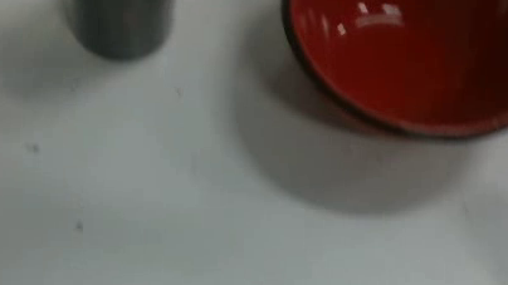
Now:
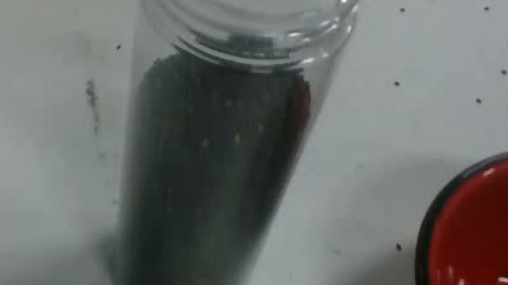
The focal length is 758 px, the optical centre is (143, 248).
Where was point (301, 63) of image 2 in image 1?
out of view
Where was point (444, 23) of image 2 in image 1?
out of view
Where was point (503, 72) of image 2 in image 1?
out of view
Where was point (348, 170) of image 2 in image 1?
out of view
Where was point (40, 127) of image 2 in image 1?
out of view
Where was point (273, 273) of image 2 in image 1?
[195, 16]
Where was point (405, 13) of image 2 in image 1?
out of view
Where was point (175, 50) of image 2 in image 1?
out of view
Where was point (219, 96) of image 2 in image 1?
out of view
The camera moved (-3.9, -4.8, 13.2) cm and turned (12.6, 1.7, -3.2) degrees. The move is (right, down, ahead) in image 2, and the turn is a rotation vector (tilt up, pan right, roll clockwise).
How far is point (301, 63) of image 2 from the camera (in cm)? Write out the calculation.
Same point in image 1: out of view, so can't triangulate
Estimated depth ~ 21.2 cm
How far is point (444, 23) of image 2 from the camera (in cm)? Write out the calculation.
Same point in image 1: out of view, so can't triangulate
Estimated depth ~ 47.0 cm
